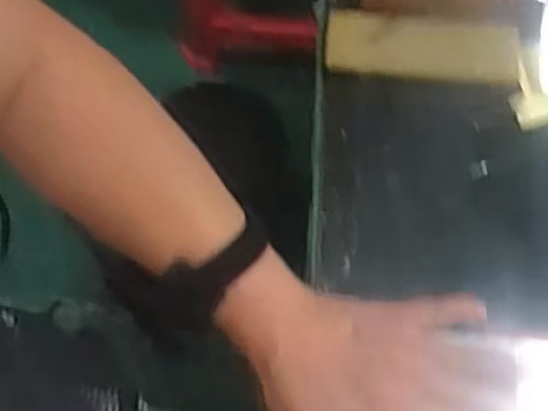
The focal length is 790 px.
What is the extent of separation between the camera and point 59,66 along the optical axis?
15.26 inches

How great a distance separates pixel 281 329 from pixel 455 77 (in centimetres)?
25.0

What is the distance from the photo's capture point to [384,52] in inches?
23.39

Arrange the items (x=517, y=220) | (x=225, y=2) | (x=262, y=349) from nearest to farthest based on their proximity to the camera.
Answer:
(x=262, y=349)
(x=517, y=220)
(x=225, y=2)

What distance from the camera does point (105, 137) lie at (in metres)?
0.406

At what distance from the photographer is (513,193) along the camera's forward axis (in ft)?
1.824

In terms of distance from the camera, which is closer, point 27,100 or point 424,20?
point 27,100

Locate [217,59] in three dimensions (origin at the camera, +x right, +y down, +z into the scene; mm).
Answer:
(-109, -283, 1532)

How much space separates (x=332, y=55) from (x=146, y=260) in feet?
0.785

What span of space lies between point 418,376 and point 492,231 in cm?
14.3

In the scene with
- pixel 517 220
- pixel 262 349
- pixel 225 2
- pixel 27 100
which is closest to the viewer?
pixel 27 100

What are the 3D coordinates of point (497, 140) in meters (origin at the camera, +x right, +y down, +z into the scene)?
(0.162, -0.047, 0.569)

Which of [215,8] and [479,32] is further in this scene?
[215,8]

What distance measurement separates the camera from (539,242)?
55.4cm

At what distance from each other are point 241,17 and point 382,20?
910mm

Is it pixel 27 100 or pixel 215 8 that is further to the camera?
pixel 215 8

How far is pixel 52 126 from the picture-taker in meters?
0.404

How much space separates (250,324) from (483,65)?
0.893 feet

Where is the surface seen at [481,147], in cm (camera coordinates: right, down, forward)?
(14.9, -4.1, 56.6)

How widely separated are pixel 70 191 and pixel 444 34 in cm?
30.6

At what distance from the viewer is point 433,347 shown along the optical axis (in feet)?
1.539

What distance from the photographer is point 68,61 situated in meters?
0.389

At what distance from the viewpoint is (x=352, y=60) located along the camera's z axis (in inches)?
23.44
